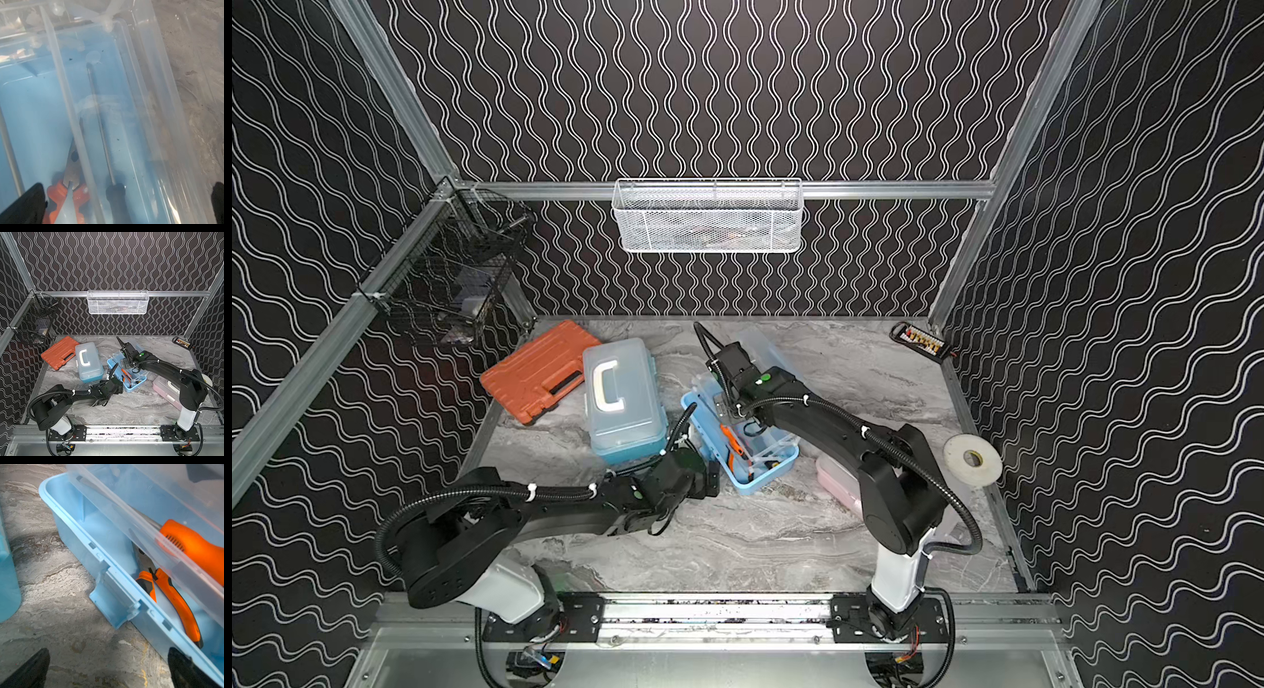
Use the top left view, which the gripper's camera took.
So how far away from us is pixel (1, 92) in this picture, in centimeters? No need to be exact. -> 21 centimeters
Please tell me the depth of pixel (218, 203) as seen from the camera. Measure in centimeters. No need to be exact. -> 9 centimeters
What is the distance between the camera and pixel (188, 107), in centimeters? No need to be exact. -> 25 centimeters
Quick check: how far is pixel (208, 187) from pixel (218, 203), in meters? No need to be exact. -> 0.18 meters
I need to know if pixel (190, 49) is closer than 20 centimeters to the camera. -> no
